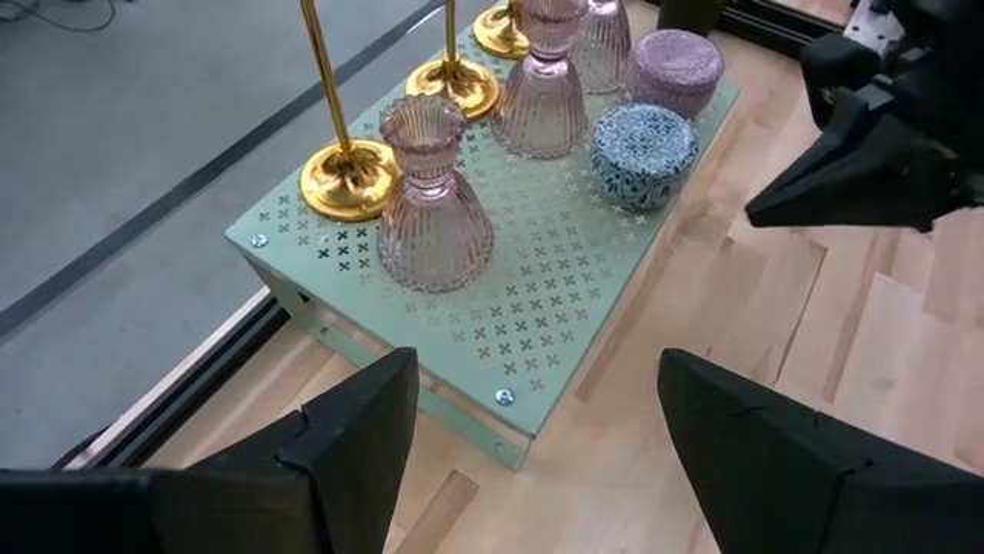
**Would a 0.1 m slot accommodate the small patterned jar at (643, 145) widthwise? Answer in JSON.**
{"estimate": true}

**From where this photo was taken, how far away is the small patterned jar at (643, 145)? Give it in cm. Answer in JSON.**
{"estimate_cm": 29.0}

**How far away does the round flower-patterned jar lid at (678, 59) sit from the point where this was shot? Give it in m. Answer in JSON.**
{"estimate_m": 0.331}

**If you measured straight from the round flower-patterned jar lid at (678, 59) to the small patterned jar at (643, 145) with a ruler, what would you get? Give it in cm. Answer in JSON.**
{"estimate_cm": 8.8}

